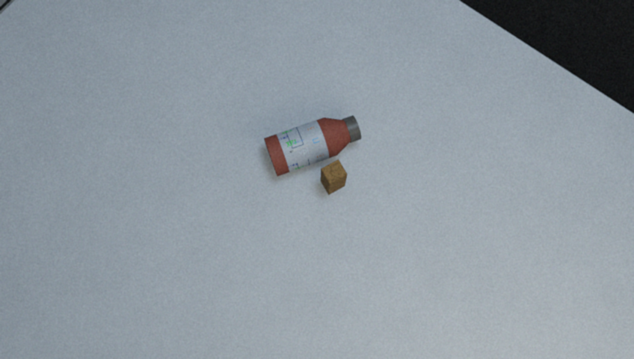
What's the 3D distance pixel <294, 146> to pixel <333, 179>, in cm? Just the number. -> 6.1
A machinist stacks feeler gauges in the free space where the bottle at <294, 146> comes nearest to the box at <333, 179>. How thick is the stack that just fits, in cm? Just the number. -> 1.4
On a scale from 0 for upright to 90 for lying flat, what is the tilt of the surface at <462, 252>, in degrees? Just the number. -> 90
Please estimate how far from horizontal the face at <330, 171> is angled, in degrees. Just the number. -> 0
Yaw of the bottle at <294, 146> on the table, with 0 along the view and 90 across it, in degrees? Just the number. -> 70
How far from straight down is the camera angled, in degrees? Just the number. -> 15
